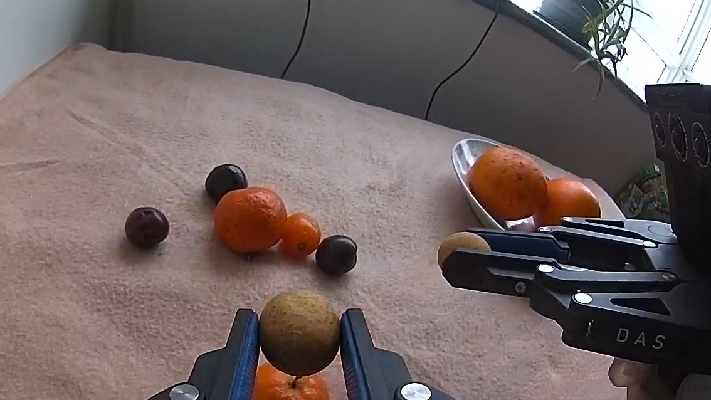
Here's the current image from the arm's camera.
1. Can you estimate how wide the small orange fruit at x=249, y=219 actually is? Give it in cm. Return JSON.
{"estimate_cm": 4.0}
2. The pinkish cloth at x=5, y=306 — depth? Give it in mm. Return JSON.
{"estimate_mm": 143}
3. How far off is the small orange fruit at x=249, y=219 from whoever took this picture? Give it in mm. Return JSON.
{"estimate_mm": 202}
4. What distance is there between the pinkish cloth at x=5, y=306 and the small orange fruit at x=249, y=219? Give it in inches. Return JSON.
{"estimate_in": 5.4}
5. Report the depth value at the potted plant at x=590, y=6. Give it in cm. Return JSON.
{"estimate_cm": 44.0}
